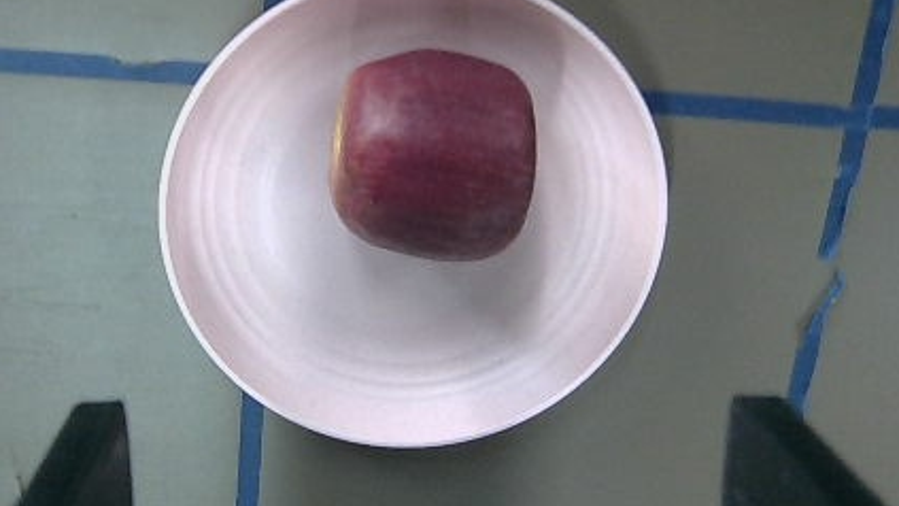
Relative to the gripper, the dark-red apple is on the right.
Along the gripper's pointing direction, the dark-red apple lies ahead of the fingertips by seventeen centimetres.
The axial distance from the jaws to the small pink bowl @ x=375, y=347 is twenty-five centimetres.
